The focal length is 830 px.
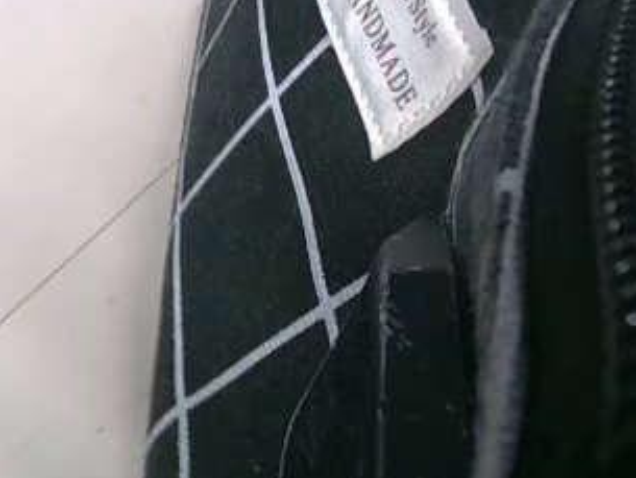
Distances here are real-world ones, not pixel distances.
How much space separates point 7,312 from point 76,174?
43mm

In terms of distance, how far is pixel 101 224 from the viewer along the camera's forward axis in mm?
213

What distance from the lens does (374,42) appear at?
145 millimetres

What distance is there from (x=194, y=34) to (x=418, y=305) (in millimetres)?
195

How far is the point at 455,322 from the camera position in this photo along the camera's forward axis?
0.235 feet

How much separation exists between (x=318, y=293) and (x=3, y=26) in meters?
0.220

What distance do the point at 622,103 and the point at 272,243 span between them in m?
0.102

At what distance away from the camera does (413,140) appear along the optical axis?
5.04 inches

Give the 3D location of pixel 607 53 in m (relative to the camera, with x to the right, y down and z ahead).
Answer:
(0.026, -0.017, 0.071)

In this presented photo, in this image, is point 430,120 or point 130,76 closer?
point 430,120

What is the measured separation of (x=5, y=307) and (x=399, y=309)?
0.161m

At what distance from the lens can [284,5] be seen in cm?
18.9

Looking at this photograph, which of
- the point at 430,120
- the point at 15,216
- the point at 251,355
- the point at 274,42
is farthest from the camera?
the point at 15,216

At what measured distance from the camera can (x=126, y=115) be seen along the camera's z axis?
238 mm

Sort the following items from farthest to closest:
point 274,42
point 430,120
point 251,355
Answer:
point 274,42 → point 251,355 → point 430,120

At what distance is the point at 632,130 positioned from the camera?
0.216 feet

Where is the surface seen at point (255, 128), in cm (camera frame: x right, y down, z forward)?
(-1.4, -2.5, 18.4)

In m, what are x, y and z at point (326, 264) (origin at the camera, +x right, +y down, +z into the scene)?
(0.002, 0.004, 0.143)

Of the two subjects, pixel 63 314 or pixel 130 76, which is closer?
pixel 63 314

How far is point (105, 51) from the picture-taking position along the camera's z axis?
26.7cm

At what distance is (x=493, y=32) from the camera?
0.115 metres

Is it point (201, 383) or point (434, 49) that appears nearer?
point (434, 49)

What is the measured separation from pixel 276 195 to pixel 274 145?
0.013m
